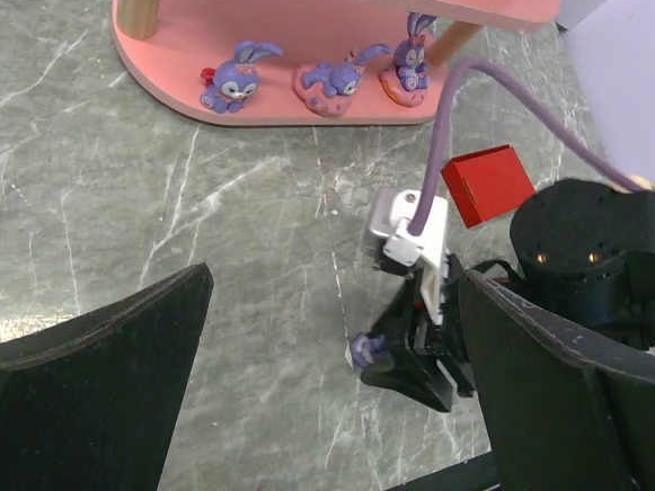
Relative to the end effector, the toy at (232, 82) falls on the left.
Depth-wise, along the approach, the red box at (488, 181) lies in front of the fingers by 12 inches.
The forward offset of the toy at (232, 82) from the gripper's fingertips along the tool axis is 9 inches.
The TCP must translate sideways to align with the red box, by 7 inches to the right.
